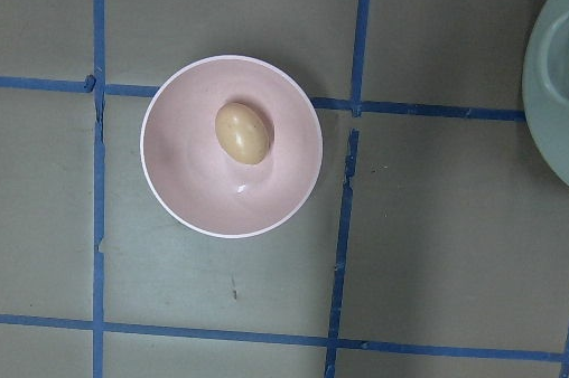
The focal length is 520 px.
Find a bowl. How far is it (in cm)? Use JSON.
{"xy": [196, 172], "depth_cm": 48.4}
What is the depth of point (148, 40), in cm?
47.3
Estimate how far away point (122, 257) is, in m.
0.516
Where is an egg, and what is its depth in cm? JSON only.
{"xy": [243, 132], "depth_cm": 44.5}
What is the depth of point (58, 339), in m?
0.536
